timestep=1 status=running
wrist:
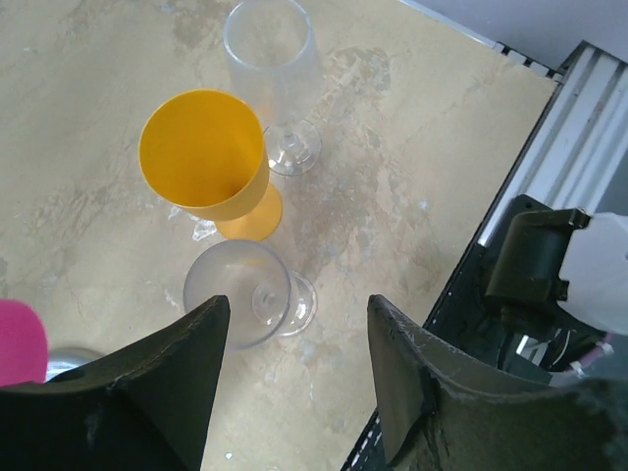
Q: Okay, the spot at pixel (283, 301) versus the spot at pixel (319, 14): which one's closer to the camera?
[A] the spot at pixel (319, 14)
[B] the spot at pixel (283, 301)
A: B
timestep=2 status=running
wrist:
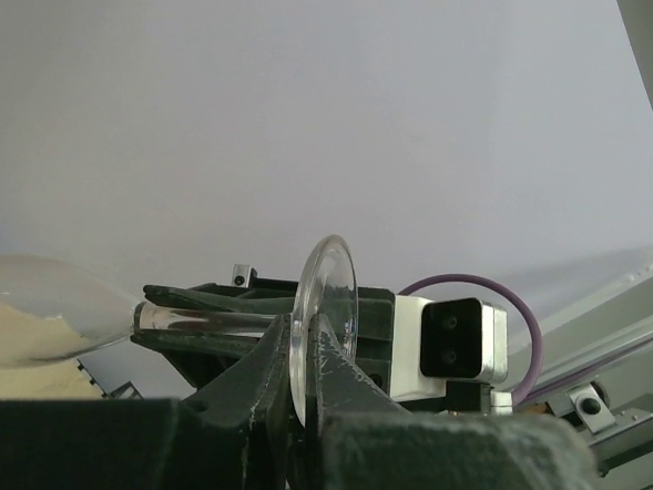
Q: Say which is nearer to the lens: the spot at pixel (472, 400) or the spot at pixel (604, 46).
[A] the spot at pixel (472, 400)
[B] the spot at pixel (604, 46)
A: A
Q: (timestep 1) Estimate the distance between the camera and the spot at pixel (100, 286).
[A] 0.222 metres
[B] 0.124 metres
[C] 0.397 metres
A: C
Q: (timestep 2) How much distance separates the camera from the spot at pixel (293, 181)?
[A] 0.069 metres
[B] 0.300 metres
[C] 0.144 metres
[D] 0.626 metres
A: D
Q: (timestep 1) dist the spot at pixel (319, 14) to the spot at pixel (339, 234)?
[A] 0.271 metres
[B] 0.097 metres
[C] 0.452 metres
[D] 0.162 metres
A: A
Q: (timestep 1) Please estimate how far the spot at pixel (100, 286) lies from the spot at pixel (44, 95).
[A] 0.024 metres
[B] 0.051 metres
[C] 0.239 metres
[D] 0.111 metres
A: C
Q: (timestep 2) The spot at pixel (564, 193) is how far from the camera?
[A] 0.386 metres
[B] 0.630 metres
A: B
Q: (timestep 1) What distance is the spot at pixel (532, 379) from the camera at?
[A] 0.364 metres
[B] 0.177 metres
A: A
